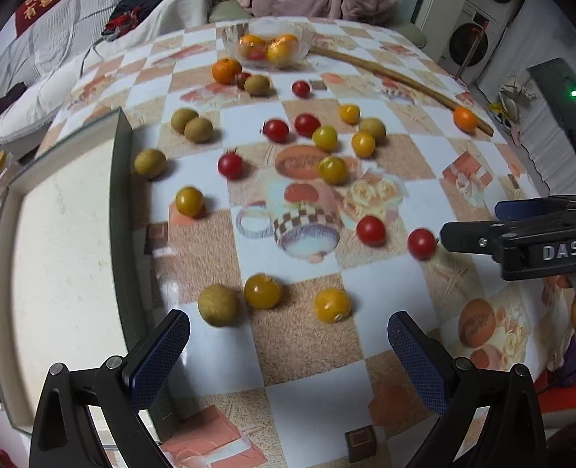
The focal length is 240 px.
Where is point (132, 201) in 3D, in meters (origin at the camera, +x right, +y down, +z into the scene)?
(-0.132, -0.029, 0.171)

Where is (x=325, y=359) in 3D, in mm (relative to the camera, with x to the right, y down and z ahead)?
(24, 78, 133)

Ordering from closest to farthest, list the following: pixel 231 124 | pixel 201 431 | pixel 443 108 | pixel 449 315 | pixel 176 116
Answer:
1. pixel 201 431
2. pixel 449 315
3. pixel 176 116
4. pixel 231 124
5. pixel 443 108

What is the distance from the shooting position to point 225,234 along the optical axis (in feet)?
0.54

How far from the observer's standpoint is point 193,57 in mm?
282

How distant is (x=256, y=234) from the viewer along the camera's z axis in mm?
165

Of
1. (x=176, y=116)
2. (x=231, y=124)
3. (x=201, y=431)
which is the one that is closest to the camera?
(x=201, y=431)

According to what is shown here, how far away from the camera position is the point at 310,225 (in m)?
0.17

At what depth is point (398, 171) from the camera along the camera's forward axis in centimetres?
20.0

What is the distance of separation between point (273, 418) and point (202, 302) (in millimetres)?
85

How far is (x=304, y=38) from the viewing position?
0.838 feet

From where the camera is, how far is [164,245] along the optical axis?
6.20 inches

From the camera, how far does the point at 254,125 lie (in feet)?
0.69

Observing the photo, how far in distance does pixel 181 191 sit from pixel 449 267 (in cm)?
21.7

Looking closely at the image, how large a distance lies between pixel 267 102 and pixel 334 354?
241 mm

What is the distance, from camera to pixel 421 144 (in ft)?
0.73

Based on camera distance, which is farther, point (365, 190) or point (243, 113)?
point (243, 113)

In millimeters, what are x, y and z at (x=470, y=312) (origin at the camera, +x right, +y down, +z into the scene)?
(152, 63, 148)

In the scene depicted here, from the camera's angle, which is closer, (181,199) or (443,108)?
(181,199)

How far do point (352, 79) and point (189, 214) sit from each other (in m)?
0.27

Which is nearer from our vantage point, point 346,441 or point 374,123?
point 346,441

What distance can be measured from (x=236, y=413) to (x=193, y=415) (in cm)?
2.9

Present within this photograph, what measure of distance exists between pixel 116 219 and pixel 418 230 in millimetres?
222
